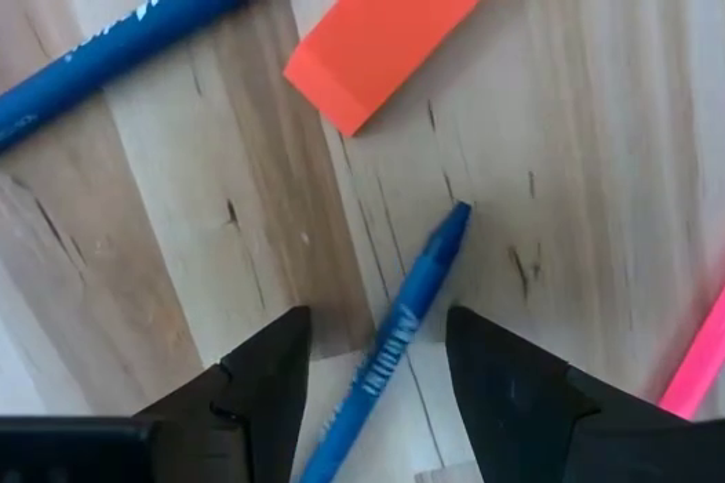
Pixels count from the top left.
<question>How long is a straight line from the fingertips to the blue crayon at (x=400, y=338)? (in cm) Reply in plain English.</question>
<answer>Measured at the fingertips, my distance to the blue crayon at (x=400, y=338) is 0.7cm.</answer>
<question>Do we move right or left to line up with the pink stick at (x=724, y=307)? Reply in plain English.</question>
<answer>To grasp the pink stick at (x=724, y=307), the jaws have to slide right.</answer>
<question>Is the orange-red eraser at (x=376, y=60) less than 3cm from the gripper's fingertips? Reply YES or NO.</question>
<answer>NO</answer>
